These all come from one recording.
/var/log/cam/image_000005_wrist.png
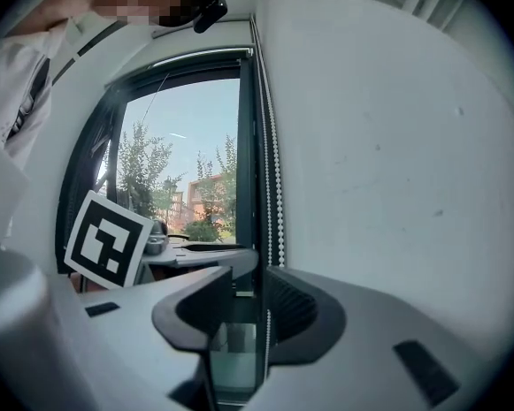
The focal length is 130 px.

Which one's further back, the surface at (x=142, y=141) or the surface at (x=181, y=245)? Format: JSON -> {"value": "surface at (x=142, y=141)"}
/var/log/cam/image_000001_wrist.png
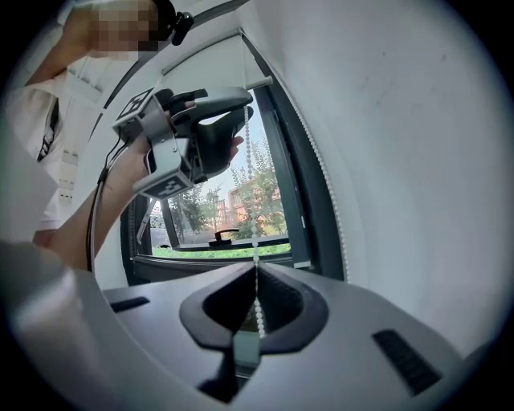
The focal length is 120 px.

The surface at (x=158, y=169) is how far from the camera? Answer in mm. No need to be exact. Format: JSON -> {"value_mm": 103}
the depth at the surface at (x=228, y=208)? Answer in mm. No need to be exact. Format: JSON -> {"value_mm": 518}
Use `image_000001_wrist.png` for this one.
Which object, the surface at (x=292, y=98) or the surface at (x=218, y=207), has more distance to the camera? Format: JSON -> {"value": "surface at (x=218, y=207)"}
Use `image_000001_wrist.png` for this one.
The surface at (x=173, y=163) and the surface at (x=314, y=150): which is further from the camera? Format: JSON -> {"value": "surface at (x=314, y=150)"}
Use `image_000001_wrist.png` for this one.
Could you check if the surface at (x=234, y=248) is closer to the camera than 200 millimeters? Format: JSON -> {"value": false}
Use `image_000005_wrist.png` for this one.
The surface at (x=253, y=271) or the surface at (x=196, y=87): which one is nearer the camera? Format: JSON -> {"value": "surface at (x=253, y=271)"}
